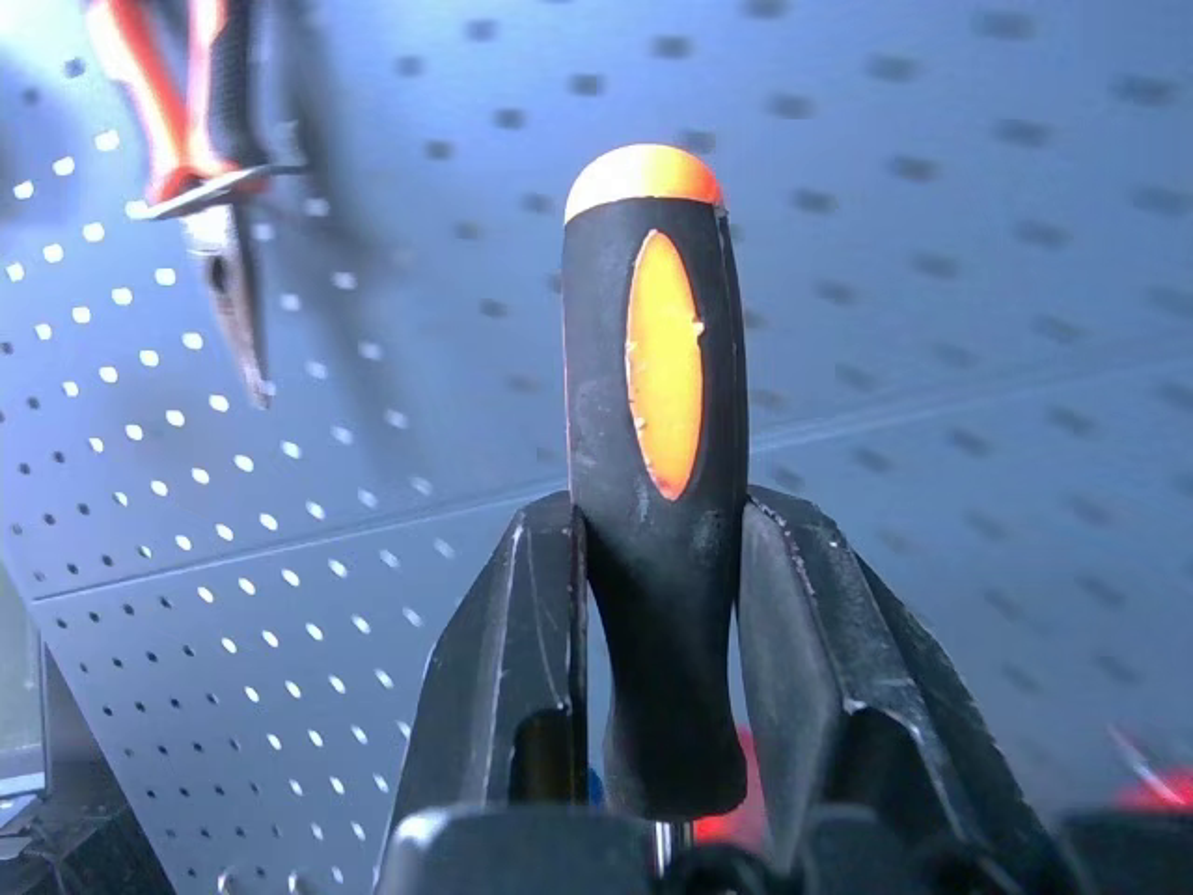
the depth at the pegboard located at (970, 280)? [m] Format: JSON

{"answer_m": 0.195}

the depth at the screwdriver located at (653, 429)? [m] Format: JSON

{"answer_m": 0.089}

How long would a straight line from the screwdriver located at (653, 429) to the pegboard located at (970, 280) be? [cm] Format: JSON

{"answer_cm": 14.8}

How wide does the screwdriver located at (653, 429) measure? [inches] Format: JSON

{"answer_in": 0.9}

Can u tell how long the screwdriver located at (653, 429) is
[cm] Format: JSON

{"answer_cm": 8.9}

